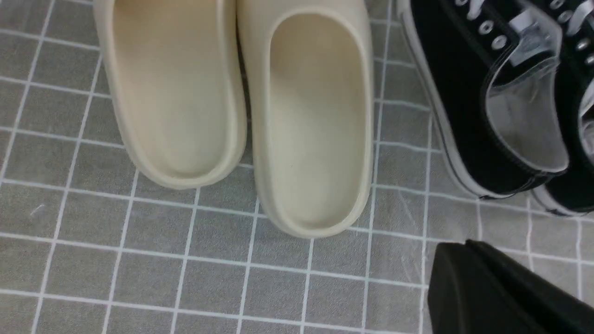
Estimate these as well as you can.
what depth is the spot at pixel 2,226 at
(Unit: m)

Roughly 0.310 meters from the viewpoint.

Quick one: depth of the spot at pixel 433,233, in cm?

The camera is 35.1 centimeters from the spot at pixel 433,233.

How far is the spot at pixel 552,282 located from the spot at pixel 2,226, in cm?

About 43.9 centimeters apart.

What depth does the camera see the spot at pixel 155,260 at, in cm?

32.0 centimeters, roughly.

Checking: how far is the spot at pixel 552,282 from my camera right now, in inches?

The spot at pixel 552,282 sits about 14.0 inches away.

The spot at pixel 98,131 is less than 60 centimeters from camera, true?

yes

